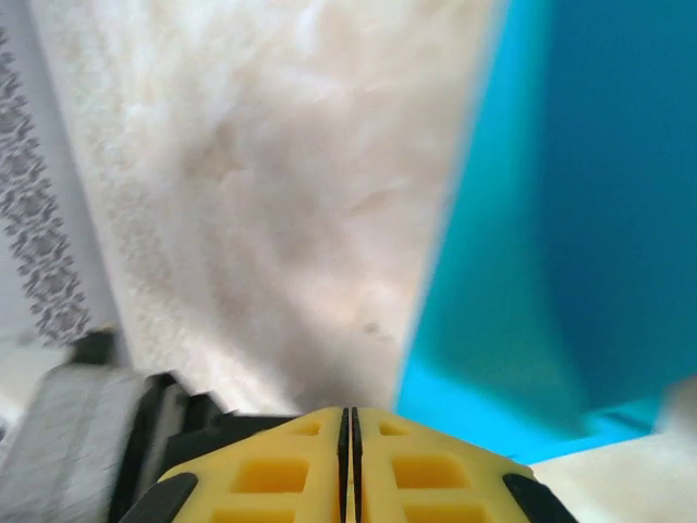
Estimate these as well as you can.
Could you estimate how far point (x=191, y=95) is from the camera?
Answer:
~23.4 cm
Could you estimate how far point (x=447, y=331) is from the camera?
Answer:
~12.4 cm
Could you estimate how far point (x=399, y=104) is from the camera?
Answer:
~12.1 cm
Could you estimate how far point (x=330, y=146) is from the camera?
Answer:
~15.0 cm
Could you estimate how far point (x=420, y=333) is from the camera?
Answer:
~13.6 cm
